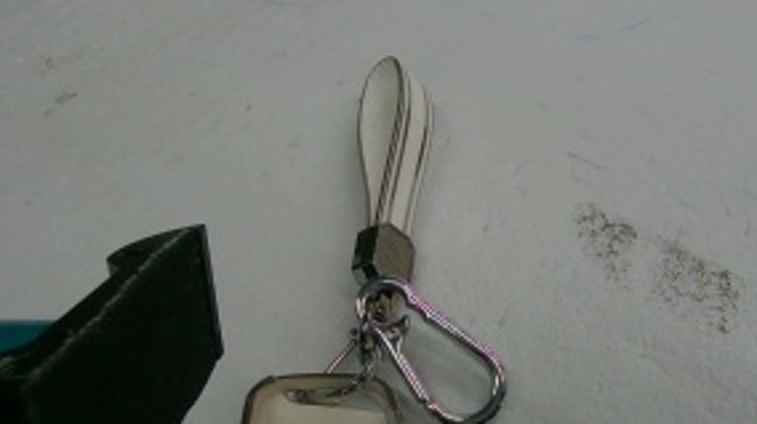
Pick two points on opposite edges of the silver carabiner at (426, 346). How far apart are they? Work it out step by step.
Physical size: about 4.6 cm
Endpoints: (365, 285), (495, 415)
Size in the image = sqrt((495 - 365)^2 + (415 - 285)^2) = 184 px
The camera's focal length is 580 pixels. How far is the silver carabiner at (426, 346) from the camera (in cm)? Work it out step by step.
Depth = focal length * physical size / size in the image = 580 * 4.6 / 184 = 14.5 cm
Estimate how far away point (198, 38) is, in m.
0.262
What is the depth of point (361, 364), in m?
0.145
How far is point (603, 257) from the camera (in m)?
0.172
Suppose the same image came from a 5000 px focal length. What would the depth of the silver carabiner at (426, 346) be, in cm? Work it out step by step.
Depth = focal length * physical size / size in the image = 5000 * 4.6 / 184 = 125.0 cm
